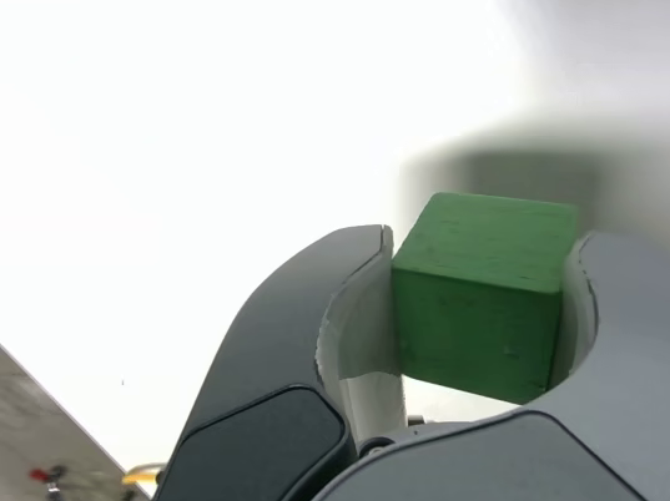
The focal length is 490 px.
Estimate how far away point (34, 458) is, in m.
2.268
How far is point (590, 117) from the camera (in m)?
0.172
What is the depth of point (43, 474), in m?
2.342
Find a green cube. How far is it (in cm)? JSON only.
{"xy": [478, 263], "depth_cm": 10.9}
